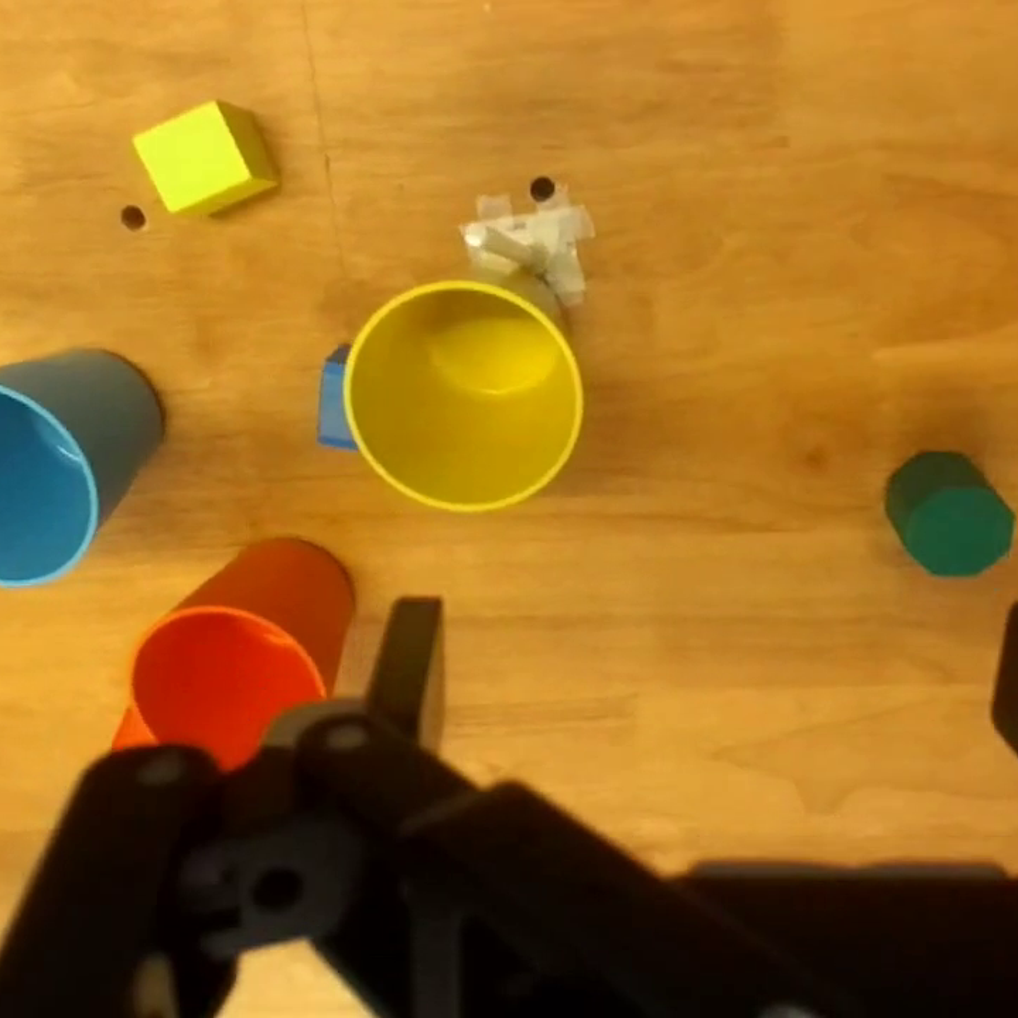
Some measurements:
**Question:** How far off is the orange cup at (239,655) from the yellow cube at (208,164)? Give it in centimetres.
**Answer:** Close to 20.4 centimetres.

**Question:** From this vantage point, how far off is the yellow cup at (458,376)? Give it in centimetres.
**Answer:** Around 41.0 centimetres.

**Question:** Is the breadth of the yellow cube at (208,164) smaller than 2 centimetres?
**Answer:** no

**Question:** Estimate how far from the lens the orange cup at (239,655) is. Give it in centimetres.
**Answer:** Roughly 45.1 centimetres from the viewpoint.

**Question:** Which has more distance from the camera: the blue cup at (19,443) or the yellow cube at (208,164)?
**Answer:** It would be the blue cup.

